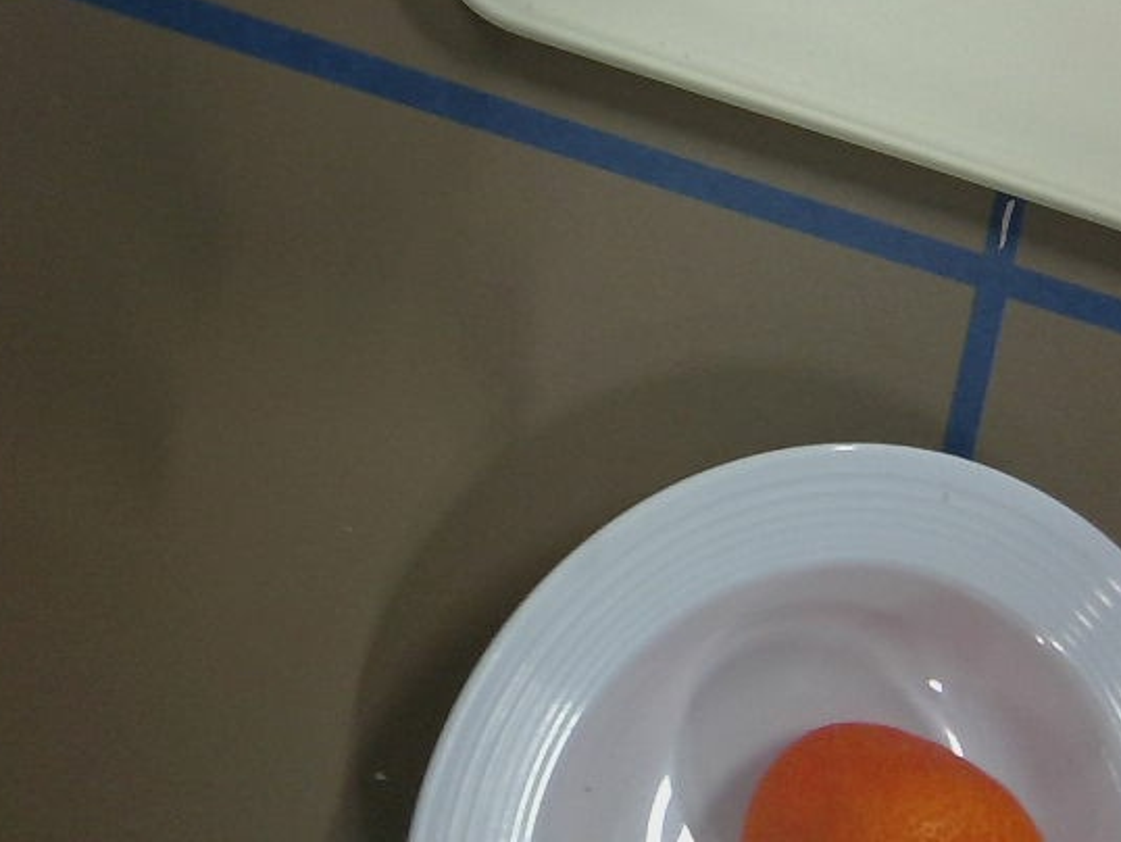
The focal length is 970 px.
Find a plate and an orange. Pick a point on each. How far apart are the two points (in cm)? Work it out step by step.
Plate: pixel (788, 592), depth ≈ 24.4 cm
Orange: pixel (853, 780), depth ≈ 23.1 cm
Offset in the image plane ≈ 4.3 cm
Depth offset = 24.4 - 23.1 = 1.3 cm
Distance = √(offset in the image plane² + depth offset²) = √(4.3² + 1.3²) = 4.5 cm
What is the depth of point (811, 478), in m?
0.236
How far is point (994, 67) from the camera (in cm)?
29.0
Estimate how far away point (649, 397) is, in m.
0.267
